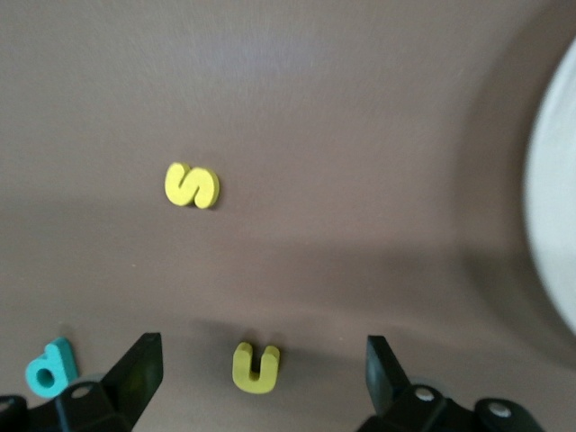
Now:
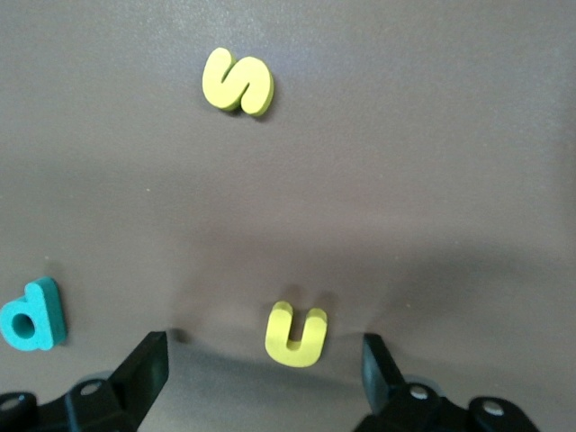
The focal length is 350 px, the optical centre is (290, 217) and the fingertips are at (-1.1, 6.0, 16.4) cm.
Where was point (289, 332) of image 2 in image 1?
[251, 366]
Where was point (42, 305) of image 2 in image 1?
[59, 360]
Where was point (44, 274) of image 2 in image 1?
[59, 335]
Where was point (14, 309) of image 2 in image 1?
[38, 365]
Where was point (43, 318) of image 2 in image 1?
[60, 370]
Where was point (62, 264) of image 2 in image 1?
[72, 326]
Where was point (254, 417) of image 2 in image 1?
out of view
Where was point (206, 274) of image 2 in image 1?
[184, 326]
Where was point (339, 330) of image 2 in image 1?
[290, 361]
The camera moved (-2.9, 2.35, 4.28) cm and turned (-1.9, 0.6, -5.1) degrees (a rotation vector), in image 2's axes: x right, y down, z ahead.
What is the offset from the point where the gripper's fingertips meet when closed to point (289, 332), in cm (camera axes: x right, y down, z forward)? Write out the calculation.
In image 1: (251, 366)
Lens distortion: small
Corrected for the turn = (251, 366) rotated by (1.9, -0.6, 5.1) degrees = (235, 349)
Shift in x = 235 - 289 = -54 px
Pixels from centre = 235 - 290 = -55 px
Depth = (focal length × move right - pixels from centre × move ahead) / shift = (350 × (-2.9) - (-55) × 4.28) / (-54) = (-1015 - (-235.4)) / (-54) = -779.6 / (-54) = 14.4 cm
Right of the camera = (x - centre x) × depth / focal length = (289 - 290) × 14.4 / 350 = 0.0 cm
Down from the camera = (y - centre y) × depth / focal length = (332 - 217) × 14.4 / 350 = 4.7 cm
From the fingertips = (right, down, depth) - fingertips = (0.0, 4.7, 14.4) - (-1.1, 6.0, 16.4) = (1.1, -1.3, -2.0) cm
Would closing now pinch that exact spot? maybe
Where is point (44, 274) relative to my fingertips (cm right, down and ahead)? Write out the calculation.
In image 1: (59, 335)
Lens distortion: small
Corrected for the turn = (59, 335) rotated by (1.9, -0.6, 5.1) degrees = (47, 302)
Shift in y = 302 - 274 = 28 px
Pixels from centre = 302 - 217 = 85 px
Depth = (focal length × move down - pixels from centre × move ahead) / shift = (350 × 2.35 - 85 × 4.28) / 28 = (822.5 - 363.8) / 28 = 458.7 / 28 = 16.4 cm
Right of the camera ≈ -11.7 cm
Down from the camera ≈ 2.7 cm
From the fingertips = (right, down, depth) - fingertips = (-11.7, 2.7, 16.4) - (-1.1, 6.0, 16.4) = (-10.6, -3.3, 0.0) cm
Would closing now pinch that exact spot? no
